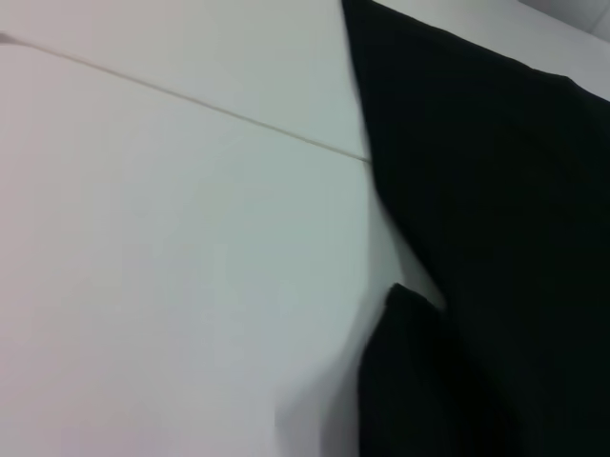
- Estimate the distance between the camera and pixel (404, 156). [centimetres] Tell me briefly.
- Maybe 40.4cm.
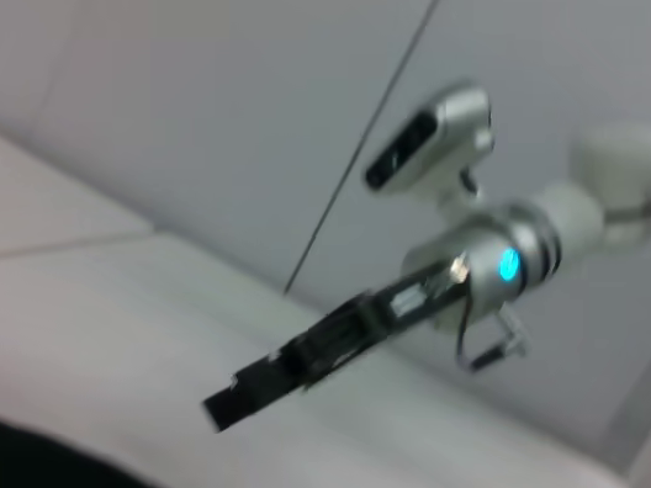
- Estimate the distance between the camera and pixel (296, 461). [centimetres] Tell me briefly.
- Maybe 49.9cm.
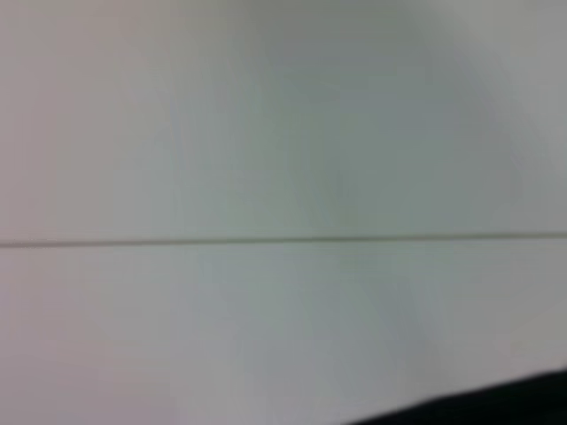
- Estimate the distance between the camera and pixel (562, 237). [centimetres] Tell me briefly.
- Maybe 47.6cm.
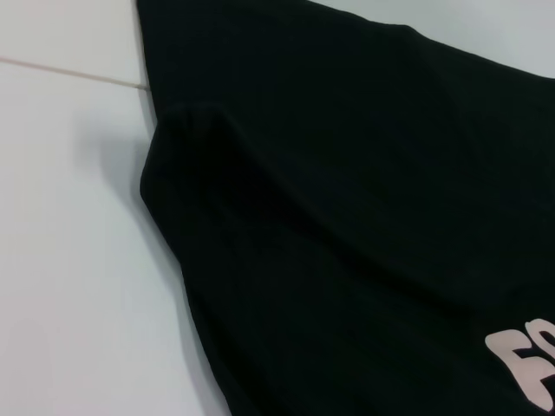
- Estimate the distance between the camera and pixel (66, 53). [centimetres] Tell me briefly.
- Maybe 30.5cm.
